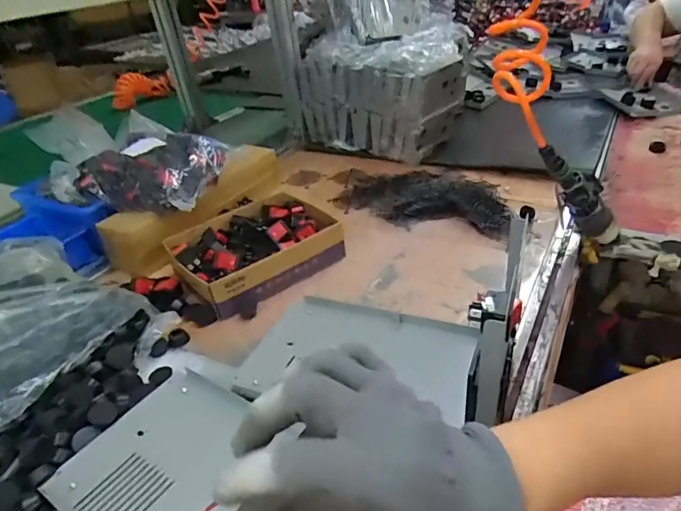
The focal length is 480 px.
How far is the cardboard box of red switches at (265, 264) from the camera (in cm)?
69.2
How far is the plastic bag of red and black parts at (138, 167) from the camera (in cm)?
75.8
